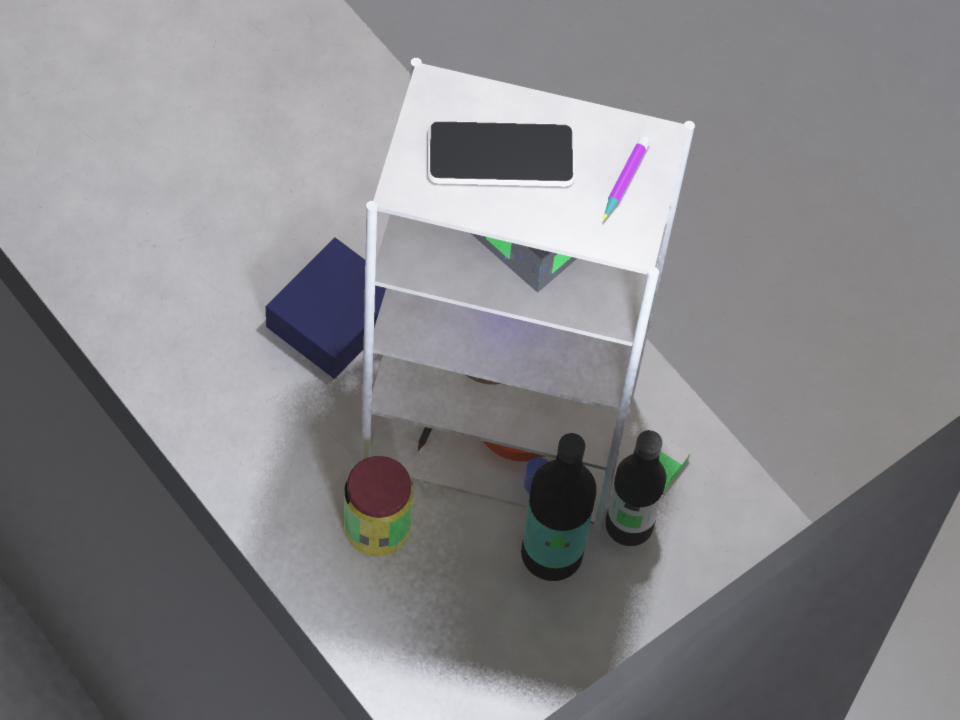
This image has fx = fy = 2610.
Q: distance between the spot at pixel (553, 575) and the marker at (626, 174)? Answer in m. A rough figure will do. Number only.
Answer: 0.7
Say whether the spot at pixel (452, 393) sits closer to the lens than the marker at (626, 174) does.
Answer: no
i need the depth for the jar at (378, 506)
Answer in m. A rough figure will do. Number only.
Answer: 3.1
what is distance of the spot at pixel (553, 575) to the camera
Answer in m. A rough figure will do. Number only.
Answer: 3.2
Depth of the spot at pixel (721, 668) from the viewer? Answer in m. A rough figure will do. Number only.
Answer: 2.8
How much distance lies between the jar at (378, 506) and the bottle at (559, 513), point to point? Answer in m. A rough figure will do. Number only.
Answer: 0.2
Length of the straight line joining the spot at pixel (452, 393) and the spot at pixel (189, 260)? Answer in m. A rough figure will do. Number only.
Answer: 0.5
